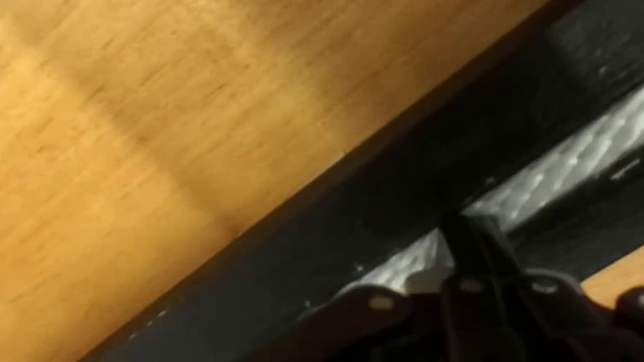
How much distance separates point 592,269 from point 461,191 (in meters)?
0.04

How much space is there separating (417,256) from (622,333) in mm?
73

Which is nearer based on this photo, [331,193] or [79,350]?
[331,193]

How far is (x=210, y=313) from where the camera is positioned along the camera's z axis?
181 millimetres

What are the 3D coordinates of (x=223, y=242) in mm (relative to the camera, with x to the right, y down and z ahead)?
(-36, 23, 239)

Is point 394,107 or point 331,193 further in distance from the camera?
point 394,107

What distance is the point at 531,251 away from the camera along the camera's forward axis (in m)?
0.17

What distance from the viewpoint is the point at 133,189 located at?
0.757ft

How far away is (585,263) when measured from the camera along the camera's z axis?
0.554ft

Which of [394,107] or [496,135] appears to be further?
[394,107]

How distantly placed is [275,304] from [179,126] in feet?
0.24

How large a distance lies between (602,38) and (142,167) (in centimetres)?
15.4

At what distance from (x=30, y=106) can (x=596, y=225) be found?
0.591 ft

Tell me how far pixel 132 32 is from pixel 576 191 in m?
0.14

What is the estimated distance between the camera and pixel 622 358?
9.4cm

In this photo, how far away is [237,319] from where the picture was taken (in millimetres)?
182

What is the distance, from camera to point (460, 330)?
0.10m

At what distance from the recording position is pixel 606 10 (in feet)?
0.46

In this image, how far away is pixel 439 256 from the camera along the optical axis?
0.17 meters

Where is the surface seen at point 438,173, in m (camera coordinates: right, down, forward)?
(0.029, -0.002, 0.158)

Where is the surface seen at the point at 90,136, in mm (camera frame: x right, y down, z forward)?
(-78, -15, 222)

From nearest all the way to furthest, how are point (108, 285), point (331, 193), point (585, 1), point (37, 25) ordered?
point (585, 1) < point (331, 193) < point (37, 25) < point (108, 285)

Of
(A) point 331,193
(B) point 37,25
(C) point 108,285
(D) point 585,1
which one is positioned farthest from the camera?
(C) point 108,285
